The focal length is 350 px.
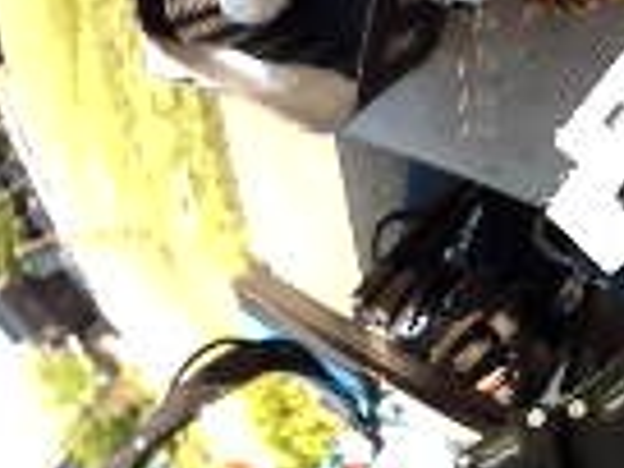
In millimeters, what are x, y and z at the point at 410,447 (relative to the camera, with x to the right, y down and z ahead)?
(94, 227, 322)

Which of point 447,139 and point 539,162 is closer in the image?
point 539,162

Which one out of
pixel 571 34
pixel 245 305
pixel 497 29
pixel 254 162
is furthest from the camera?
pixel 254 162

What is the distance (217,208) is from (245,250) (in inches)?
12.63

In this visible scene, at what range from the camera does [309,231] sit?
1.629 metres

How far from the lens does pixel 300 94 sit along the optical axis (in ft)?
0.933

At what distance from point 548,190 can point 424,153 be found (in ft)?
0.466

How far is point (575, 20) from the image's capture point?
19.1 cm

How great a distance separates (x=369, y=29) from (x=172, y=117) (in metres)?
1.944

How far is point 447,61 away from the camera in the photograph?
0.949 ft

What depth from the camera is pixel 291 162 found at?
1.428 meters

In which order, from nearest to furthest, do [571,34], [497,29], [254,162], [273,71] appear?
[571,34] < [497,29] < [273,71] < [254,162]

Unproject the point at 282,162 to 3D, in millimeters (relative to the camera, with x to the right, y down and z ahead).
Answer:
(-129, -293, 1462)

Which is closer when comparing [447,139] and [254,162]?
[447,139]

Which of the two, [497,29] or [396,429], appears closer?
[497,29]

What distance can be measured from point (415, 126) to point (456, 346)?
33.4 cm

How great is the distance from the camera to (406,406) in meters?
0.318

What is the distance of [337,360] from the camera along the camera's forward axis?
372 millimetres

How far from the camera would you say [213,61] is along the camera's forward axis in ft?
1.063

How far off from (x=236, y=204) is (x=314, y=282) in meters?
0.612

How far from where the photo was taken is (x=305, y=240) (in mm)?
1707

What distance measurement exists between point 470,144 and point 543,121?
0.081 m

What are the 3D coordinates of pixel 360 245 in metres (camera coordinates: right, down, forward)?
(0.195, 0.047, 1.440)
